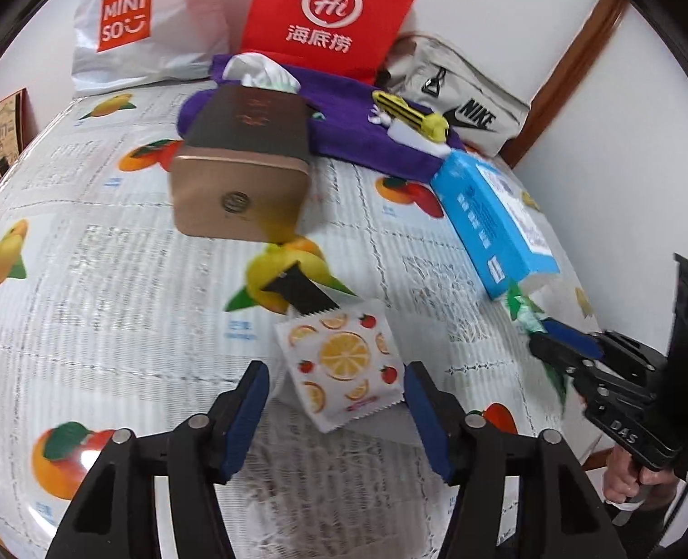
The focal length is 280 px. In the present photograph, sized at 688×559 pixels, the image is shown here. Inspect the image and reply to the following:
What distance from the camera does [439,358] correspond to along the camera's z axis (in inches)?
7.05

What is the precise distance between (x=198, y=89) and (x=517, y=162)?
2.657 feet

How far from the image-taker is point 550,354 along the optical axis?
0.144 meters

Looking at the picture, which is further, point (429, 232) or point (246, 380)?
point (429, 232)

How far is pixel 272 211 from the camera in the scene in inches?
6.28

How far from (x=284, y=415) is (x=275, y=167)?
128 millimetres

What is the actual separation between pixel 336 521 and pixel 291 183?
0.598 feet

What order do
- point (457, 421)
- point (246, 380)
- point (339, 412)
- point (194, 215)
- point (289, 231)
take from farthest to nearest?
point (289, 231) > point (194, 215) > point (339, 412) > point (246, 380) > point (457, 421)

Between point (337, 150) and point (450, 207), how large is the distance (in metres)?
0.132

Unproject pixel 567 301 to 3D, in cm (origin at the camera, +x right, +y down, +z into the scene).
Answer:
(33.9, 2.7, 32.1)

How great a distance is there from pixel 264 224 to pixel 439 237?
0.551 ft

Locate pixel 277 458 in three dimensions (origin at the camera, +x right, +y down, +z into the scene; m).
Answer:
(-0.032, 0.087, 0.113)

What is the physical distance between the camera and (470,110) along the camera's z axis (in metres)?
0.416

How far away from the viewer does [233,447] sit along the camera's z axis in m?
0.066

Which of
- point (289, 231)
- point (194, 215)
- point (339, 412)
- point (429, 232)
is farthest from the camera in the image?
point (429, 232)

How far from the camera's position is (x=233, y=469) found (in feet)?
0.199

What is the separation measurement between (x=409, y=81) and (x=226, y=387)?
1.706ft

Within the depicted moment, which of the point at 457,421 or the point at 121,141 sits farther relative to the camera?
the point at 121,141

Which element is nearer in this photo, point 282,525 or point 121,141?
point 282,525

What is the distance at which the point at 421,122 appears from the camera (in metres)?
0.294

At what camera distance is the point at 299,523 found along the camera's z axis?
0.316 ft

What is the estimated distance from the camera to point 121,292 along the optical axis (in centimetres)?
12.3

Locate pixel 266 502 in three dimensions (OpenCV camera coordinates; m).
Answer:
(-0.037, 0.106, 0.098)
